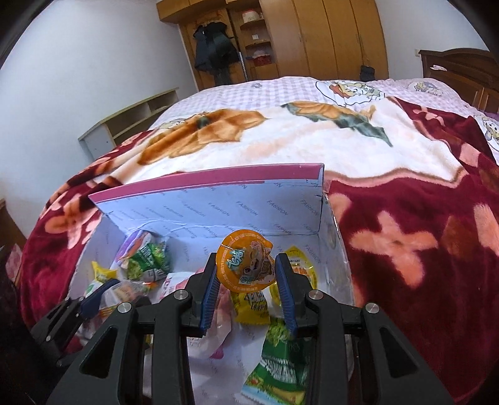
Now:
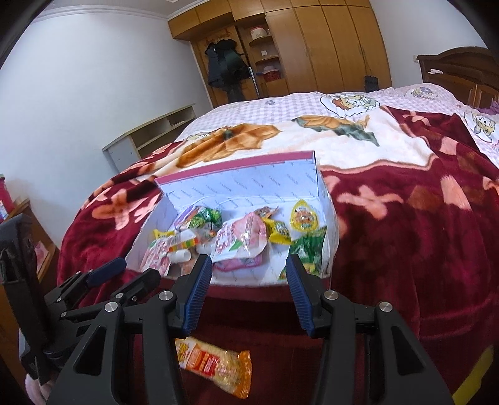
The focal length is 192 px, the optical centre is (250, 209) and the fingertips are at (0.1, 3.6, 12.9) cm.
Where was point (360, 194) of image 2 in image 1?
[382, 229]
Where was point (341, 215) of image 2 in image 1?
[357, 274]
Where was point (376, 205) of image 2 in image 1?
[407, 255]
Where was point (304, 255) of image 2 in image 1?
[287, 373]
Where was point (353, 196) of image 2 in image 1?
[372, 235]
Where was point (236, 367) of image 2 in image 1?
out of view
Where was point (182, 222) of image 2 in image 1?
[123, 256]
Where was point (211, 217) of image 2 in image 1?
[154, 262]
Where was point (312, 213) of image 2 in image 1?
[309, 270]
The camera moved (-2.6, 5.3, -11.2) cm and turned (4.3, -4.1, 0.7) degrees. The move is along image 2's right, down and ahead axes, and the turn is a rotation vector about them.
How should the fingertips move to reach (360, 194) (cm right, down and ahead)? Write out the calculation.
Same point in image 1: (382, 229)
Lens distortion: too large to triangulate
Depth by eye ≈ 26.3 cm
Right of the camera ≈ 17.2 cm
Down from the camera ≈ -2.3 cm
From the fingertips = (right, down, depth) - fingertips = (17.2, -2.3, 26.3) - (0.1, 3.6, 12.9) = (17.1, -5.9, 13.4) cm
Between the fingers? no
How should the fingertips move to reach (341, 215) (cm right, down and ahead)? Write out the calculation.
Same point in image 1: (357, 274)
Lens distortion: too large to triangulate
Depth by eye ≈ 23.1 cm
Right of the camera ≈ 12.0 cm
Down from the camera ≈ 0.8 cm
From the fingertips = (right, down, depth) - fingertips = (12.0, 0.8, 23.1) - (0.1, 3.6, 12.9) = (11.9, -2.8, 10.2) cm
Between the fingers? no
